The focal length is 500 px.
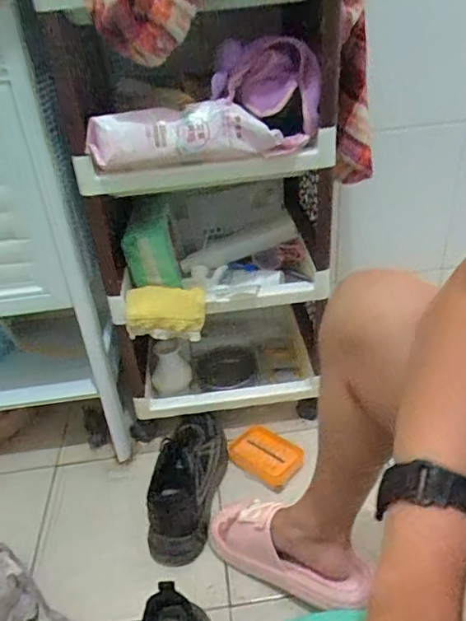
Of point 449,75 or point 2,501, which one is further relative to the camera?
point 2,501

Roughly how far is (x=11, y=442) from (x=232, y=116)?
0.739m

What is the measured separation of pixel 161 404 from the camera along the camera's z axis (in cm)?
88.9

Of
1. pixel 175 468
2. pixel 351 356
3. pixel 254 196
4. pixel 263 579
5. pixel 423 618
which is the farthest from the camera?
pixel 254 196

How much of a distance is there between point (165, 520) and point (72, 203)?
46.6cm

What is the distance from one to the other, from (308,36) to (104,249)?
418 millimetres

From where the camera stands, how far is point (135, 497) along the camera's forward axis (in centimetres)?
84.8

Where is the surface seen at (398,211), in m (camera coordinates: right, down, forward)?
(0.287, -0.172, 0.859)

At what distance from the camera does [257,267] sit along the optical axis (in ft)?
2.737

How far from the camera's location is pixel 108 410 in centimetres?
91.2

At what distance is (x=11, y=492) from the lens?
89.9 cm

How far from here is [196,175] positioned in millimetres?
648

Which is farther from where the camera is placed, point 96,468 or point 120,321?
point 96,468

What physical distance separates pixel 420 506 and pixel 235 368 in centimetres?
73.3

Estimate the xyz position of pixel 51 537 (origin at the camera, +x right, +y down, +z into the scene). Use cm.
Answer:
(-29.7, 37.1, 81.2)

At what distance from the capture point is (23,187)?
0.625m

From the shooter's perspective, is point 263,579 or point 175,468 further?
point 175,468

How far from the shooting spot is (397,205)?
853 mm

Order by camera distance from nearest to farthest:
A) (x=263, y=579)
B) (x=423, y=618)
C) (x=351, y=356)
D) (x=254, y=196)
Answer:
1. (x=423, y=618)
2. (x=351, y=356)
3. (x=263, y=579)
4. (x=254, y=196)

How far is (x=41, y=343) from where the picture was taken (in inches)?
35.08

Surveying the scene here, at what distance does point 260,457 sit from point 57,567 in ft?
1.194

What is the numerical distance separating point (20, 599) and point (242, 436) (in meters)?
0.417

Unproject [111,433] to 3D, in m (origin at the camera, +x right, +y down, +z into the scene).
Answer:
(-0.228, 0.231, 0.932)
